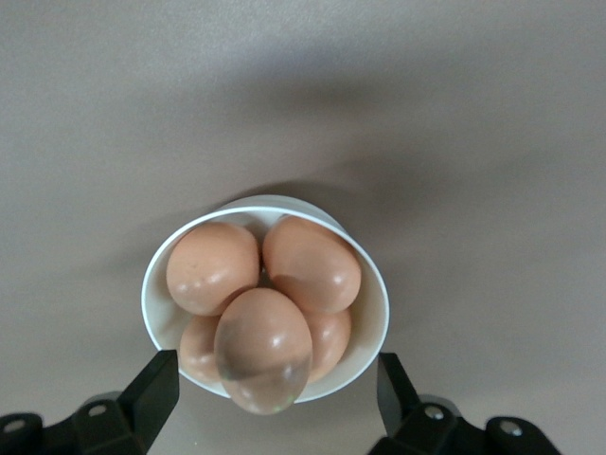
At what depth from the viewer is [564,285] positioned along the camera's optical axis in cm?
22.0

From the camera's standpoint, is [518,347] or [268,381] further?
[518,347]

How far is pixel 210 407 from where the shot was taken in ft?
0.896

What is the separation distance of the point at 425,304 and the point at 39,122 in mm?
236

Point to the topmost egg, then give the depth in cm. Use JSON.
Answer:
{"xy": [264, 350], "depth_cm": 15.1}

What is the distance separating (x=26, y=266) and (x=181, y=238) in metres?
0.124

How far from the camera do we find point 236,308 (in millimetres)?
159

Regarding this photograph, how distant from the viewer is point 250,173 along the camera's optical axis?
0.192 m

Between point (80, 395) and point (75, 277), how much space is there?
10.9 centimetres

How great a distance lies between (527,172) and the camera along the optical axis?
7.46 inches

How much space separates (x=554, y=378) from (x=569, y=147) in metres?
0.168

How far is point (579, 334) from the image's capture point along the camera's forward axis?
0.237 metres

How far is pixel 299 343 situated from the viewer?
0.158m

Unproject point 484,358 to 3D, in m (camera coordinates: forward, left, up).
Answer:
(0.248, -0.122, -0.088)

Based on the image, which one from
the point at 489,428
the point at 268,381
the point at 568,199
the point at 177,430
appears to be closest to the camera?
the point at 489,428

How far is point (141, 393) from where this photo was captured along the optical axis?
0.118 meters

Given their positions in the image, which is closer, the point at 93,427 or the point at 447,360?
the point at 93,427

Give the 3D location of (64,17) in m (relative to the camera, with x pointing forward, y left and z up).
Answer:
(0.162, 0.107, 0.094)
